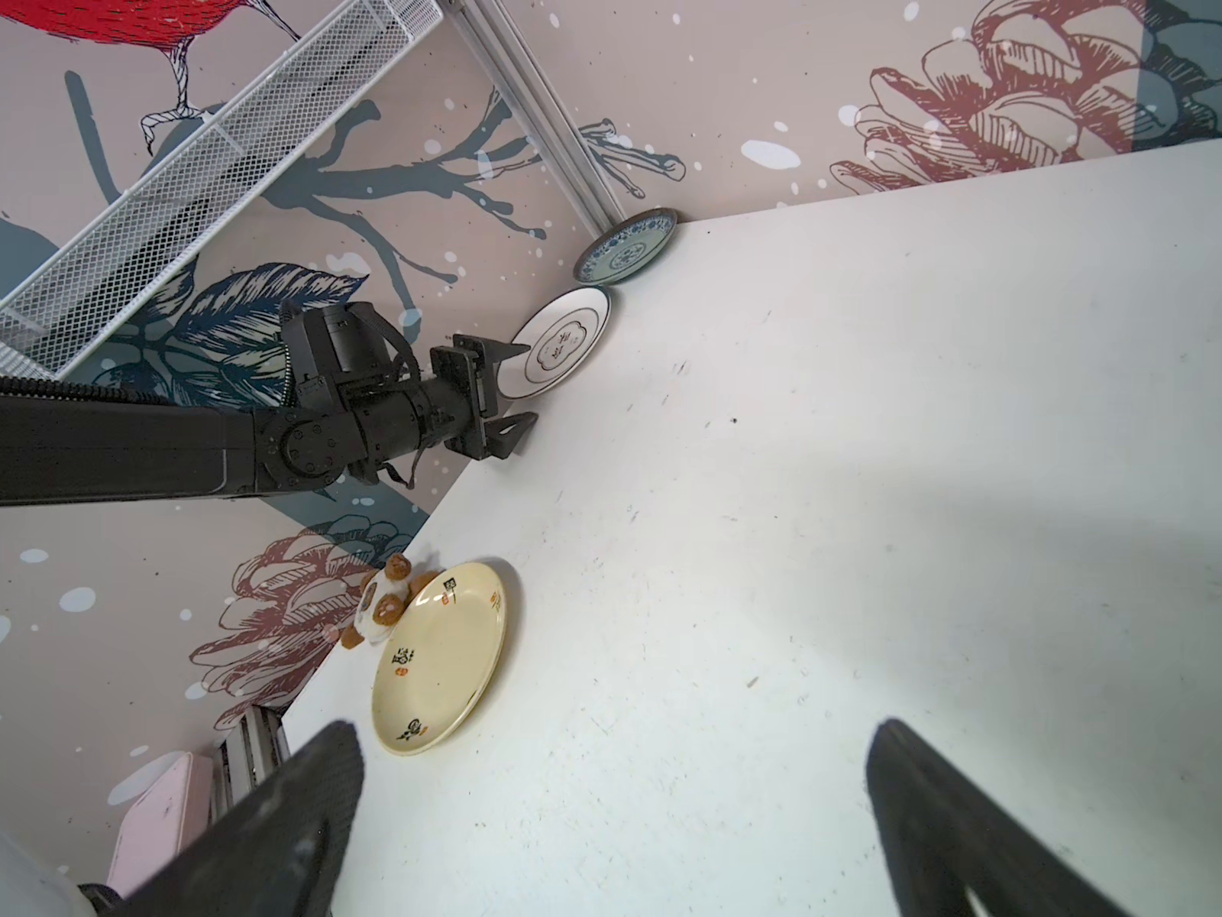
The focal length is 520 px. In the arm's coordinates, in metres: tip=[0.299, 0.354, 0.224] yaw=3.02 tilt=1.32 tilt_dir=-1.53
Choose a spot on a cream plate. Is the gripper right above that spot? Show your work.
Cream plate: at (441, 667)
Spot straight below the gripper: (877, 899)
Offset right in the picture: about -0.302 m
Offset up in the picture: about 0.168 m
Picture right, in the arm's axes = (cos(yaw), sin(yaw)) = (cos(3.02), sin(3.02)) = (-0.993, 0.121)
Picture up, in the arm's axes = (-sin(yaw), cos(yaw)) = (-0.121, -0.993)
Move = offset right * picture right + offset up * picture up = -0.302 * (-0.993, 0.121) + 0.168 * (-0.121, -0.993) = (0.280, -0.203) m
New position = tip + move = (0.299, 0.354) + (0.280, -0.203) = (0.579, 0.151) m
Distance to move = sqrt(0.280^2 + (-0.203)^2) = 0.346 m
Lined up (within 0.02 m)? 0.346 >= 0.02, so no
